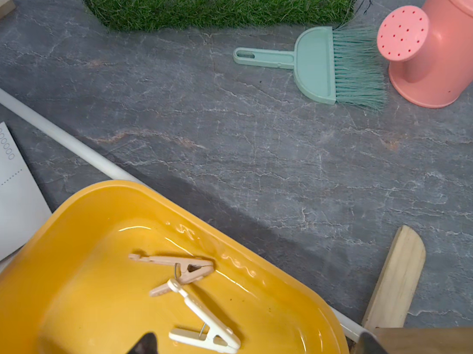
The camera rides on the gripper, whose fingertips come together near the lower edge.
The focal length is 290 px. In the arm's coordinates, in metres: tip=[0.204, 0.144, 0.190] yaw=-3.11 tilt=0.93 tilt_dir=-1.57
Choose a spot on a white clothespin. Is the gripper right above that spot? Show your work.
White clothespin: pixel (219, 340)
Spot straight below the gripper: (247, 347)
Gap right in the image ≈ -0.025 m
Gap up in the image ≈ 0.005 m
Image right, in the arm's axes = (cos(yaw), sin(yaw)) = (cos(-3.11), sin(-3.11)) = (-1.000, -0.032)
Image up, in the arm's axes = (-sin(yaw), cos(yaw)) = (0.032, -1.000)
Move = gap right · image right + gap up · image up = -0.025 · (-1.000, -0.032) + 0.005 · (0.032, -1.000) = (0.025, -0.004) m
Goal = tip + move = (0.204, 0.144) + (0.025, -0.004) = (0.229, 0.140) m
Length of the move = √(0.025² + (-0.004)²) = 0.025 m
Lined up (within 0.02 m)? 0.025 ≥ 0.02, so no
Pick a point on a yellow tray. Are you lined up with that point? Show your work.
Yellow tray: pixel (67, 309)
Spot straight below the gripper: (247, 347)
Gap right in the image ≈ -0.159 m
Gap up in the image ≈ 0.026 m
Image right, in the arm's axes = (cos(yaw), sin(yaw)) = (cos(-3.11), sin(-3.11)) = (-1.000, -0.032)
Image up, in the arm's axes = (-sin(yaw), cos(yaw)) = (0.032, -1.000)
Move = gap right · image right + gap up · image up = -0.159 · (-1.000, -0.032) + 0.026 · (0.032, -1.000) = (0.160, -0.021) m
Goal = tip + move = (0.204, 0.144) + (0.160, -0.021) = (0.364, 0.123) m
Length of the move = √(0.160² + (-0.021)²) = 0.161 m
Lined up (within 0.02 m)? 0.161 ≥ 0.02, so no
